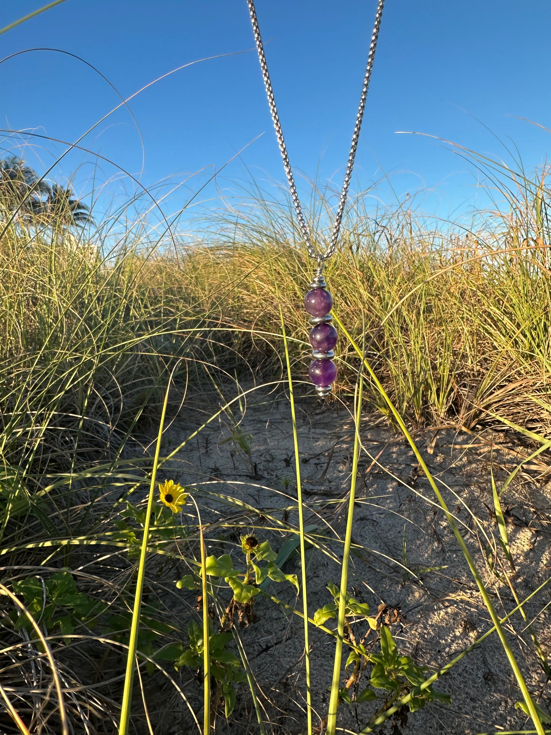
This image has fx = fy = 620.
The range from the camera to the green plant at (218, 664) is 40.8 inches.
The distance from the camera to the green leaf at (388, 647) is 38.6 inches.
